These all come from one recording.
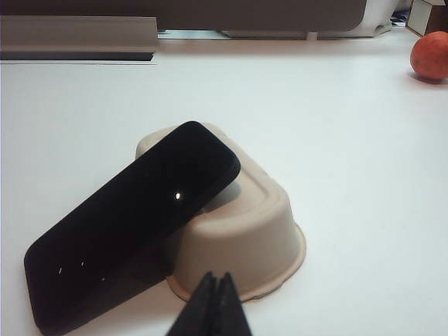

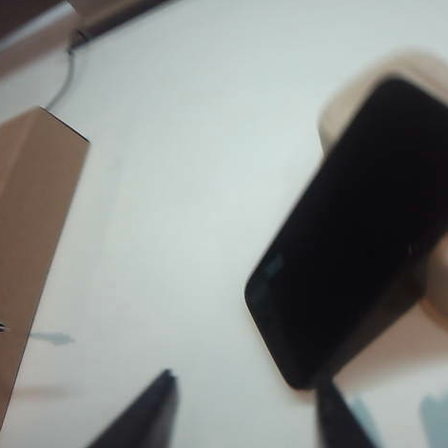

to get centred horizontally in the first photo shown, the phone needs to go right.
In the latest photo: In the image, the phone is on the right.
